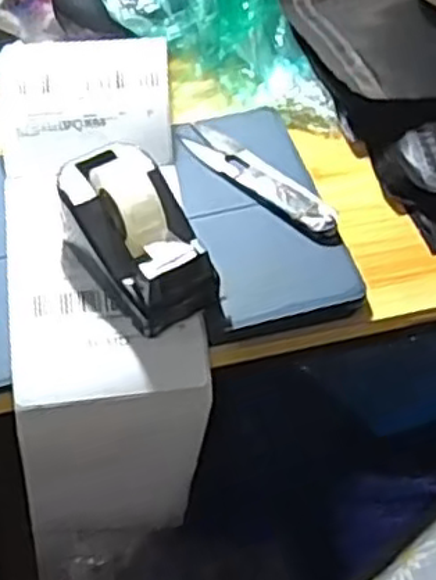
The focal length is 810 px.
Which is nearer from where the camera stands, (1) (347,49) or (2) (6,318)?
(2) (6,318)

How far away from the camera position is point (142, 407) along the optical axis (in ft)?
1.406

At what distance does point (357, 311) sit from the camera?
46.1 centimetres

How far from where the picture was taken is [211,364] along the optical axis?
1.427 feet

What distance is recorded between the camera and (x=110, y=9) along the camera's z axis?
53.2 cm

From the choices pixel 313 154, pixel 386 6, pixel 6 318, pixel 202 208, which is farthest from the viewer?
pixel 386 6

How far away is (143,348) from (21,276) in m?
0.081

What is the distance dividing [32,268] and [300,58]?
243 millimetres

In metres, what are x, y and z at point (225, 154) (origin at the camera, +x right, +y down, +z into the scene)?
(0.005, -0.085, 0.506)

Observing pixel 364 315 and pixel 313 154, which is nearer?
pixel 364 315

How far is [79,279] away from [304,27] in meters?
0.247

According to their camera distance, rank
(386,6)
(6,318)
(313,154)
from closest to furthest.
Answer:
(6,318) → (313,154) → (386,6)

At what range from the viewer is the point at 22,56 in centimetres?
49.6

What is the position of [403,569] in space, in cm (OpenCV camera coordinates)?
(11.4, 17.1, 49.8)

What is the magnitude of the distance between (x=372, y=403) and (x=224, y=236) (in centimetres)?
31.6

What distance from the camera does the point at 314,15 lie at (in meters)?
0.569

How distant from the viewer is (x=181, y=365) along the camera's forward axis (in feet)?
1.409

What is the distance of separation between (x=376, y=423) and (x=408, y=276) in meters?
0.273

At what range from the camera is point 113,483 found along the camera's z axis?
0.478 metres

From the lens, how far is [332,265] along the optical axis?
1.524 feet

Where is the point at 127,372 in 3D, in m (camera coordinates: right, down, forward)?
(-0.048, 0.043, 0.422)

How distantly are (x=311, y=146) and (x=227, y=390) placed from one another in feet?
0.635
